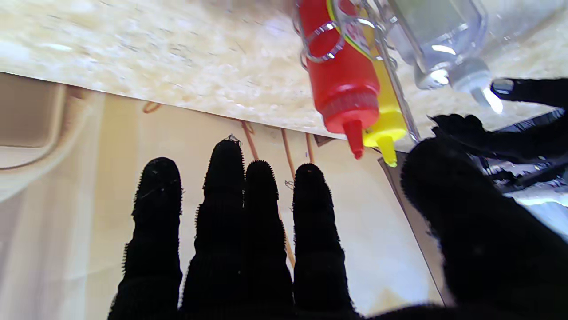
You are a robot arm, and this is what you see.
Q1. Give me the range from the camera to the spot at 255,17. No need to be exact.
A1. 0.24 m

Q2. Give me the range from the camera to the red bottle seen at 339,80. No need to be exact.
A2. 0.17 m

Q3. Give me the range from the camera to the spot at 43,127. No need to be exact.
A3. 0.26 m

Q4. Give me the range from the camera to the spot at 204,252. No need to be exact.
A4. 0.07 m

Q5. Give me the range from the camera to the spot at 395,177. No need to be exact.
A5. 0.68 m

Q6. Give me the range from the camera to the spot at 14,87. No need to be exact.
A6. 0.26 m

